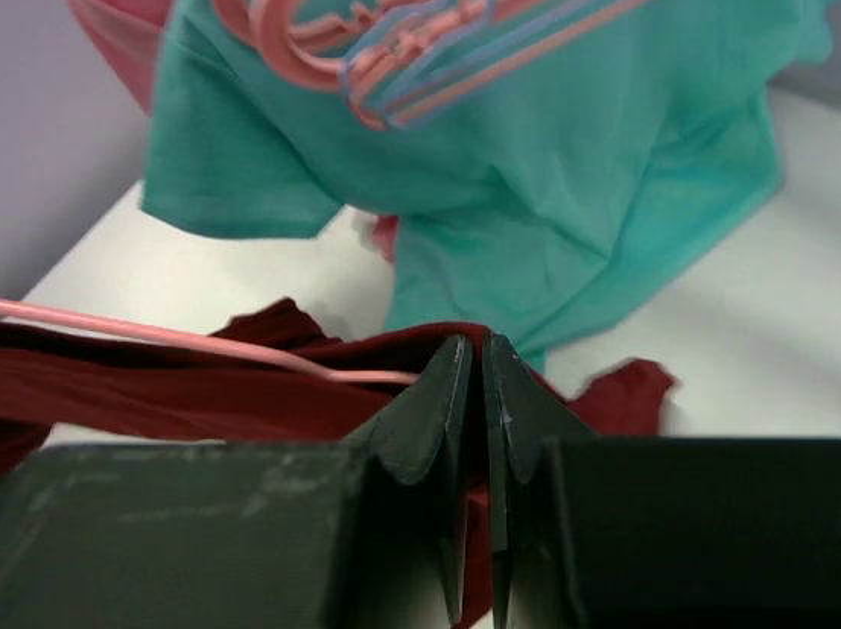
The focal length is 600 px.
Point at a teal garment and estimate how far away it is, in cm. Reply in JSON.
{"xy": [554, 196], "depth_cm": 47.4}
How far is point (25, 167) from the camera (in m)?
0.64
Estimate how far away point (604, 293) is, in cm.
49.7
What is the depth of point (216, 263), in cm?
62.7
